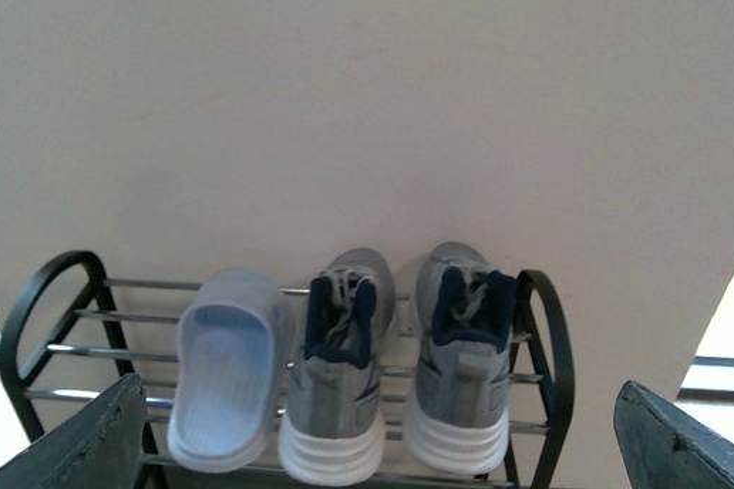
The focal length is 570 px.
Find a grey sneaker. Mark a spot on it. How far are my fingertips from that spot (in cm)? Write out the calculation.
Where the fingertips would meet: at (379, 395), depth ~ 10.0 cm
Grey sneaker: at (455, 414), depth ~ 42.6 cm
Forward = object depth - fingertip depth = 42.6 - 10.0 = 32.6 cm
Right of the fingertips ~ 8.3 cm
Down from the fingertips ~ 8.7 cm
Straight-line distance = sqrt(forward**2 + right**2 + down**2) = sqrt(32.6**2 + 8.3**2 + 8.7**2) = 34.7 cm
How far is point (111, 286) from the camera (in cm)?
64.6
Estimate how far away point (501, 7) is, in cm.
49.5
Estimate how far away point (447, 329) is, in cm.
44.1
